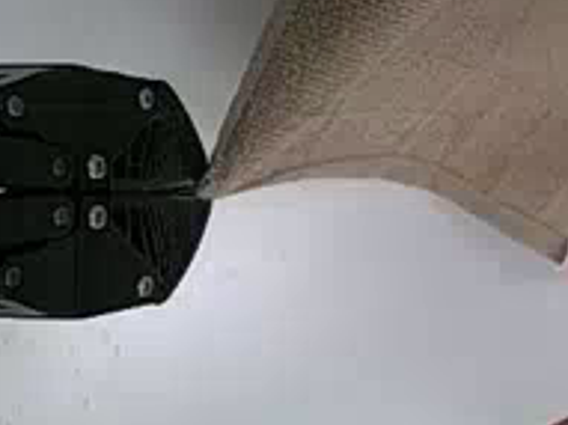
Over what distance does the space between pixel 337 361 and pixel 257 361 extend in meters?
0.049

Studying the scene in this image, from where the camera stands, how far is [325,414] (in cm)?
42.7

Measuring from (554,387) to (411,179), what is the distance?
0.261 meters

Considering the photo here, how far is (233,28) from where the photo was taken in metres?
0.266

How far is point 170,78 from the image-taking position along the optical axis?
27.5 centimetres

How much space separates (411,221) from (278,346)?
10.7 centimetres

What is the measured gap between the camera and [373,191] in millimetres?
326

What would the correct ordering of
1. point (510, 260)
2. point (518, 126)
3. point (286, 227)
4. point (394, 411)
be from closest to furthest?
point (518, 126)
point (286, 227)
point (510, 260)
point (394, 411)

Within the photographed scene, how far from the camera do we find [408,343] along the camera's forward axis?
0.401 meters

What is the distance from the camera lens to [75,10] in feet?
0.836

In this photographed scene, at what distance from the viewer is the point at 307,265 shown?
0.348m

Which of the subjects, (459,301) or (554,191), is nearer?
(554,191)

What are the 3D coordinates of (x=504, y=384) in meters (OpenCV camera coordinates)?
(0.158, 0.126, 0.451)

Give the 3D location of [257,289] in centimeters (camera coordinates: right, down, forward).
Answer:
(-1.2, 4.0, 35.2)

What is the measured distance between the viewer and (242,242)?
0.331 m

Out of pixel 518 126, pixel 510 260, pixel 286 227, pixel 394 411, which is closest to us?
pixel 518 126

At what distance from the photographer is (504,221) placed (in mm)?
337

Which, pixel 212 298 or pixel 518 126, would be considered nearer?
pixel 518 126

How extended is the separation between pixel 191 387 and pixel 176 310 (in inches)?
2.40

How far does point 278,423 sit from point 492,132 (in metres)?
0.236

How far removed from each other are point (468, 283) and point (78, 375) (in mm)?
217

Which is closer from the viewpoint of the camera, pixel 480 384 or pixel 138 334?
pixel 138 334

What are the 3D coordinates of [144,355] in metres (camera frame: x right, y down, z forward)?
(-0.071, 0.075, 0.365)
